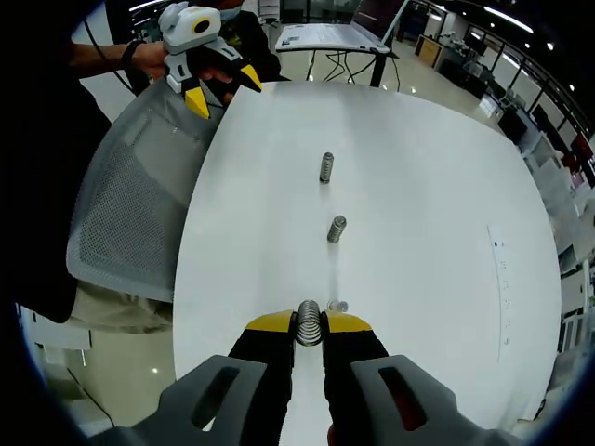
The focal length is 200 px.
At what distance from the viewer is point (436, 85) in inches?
85.78

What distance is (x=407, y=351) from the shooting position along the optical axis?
0.20 m

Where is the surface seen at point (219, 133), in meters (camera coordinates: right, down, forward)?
(-0.177, -0.194, 0.350)

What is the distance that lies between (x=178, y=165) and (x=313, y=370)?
0.40 m

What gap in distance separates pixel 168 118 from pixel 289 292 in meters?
0.38

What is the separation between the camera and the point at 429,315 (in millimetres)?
220

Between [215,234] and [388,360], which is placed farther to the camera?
[215,234]

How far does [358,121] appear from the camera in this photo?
1.214ft

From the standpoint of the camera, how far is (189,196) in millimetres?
323

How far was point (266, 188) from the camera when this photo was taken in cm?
29.5

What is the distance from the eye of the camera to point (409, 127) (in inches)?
14.77

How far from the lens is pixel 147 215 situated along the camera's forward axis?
0.23 metres

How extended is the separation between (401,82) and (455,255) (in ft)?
9.71

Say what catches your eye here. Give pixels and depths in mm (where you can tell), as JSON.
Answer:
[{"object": "grey mesh chair", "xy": [131, 205]}, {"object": "spring", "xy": [309, 321], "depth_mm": 106}]

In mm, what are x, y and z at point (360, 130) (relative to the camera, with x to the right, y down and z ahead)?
(112, -195, 356)

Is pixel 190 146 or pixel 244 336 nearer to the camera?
pixel 244 336

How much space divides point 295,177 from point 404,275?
0.725ft

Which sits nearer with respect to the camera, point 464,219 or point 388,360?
point 388,360
